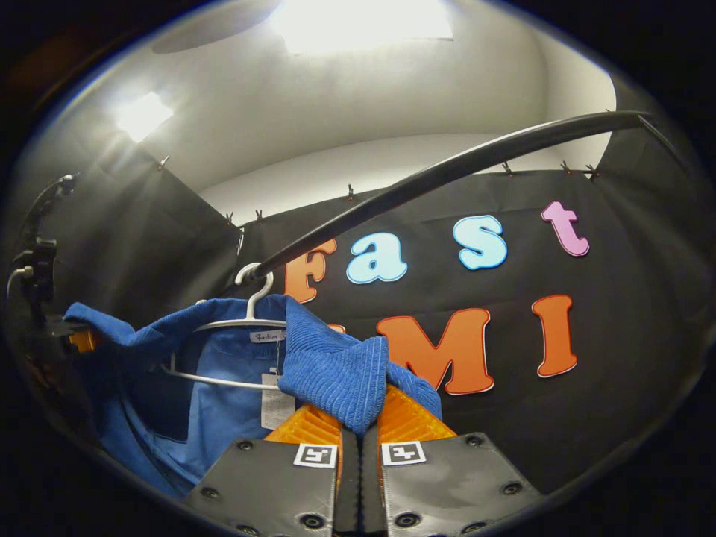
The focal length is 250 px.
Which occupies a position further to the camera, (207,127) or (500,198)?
(207,127)

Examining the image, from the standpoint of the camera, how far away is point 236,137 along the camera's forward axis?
70.48 inches

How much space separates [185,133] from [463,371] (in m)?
2.82

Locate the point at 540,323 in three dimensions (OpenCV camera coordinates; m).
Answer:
(0.566, 0.188, 0.564)

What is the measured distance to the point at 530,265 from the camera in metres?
0.67

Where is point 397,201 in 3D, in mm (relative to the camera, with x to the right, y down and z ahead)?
(32, -62, 185)

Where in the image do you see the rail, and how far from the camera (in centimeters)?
[441,171], 15.5 centimeters

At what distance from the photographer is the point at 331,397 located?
0.10 m

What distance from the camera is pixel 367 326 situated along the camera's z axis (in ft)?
2.48

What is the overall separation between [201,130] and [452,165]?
251.8 centimetres

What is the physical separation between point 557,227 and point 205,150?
2.86 meters

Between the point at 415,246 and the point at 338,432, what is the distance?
2.734 feet

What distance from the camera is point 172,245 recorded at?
0.81m

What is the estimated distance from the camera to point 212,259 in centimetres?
101.5

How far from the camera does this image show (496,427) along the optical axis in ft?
1.49

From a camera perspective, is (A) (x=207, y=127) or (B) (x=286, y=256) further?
(A) (x=207, y=127)

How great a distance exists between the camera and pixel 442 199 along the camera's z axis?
37.73 inches
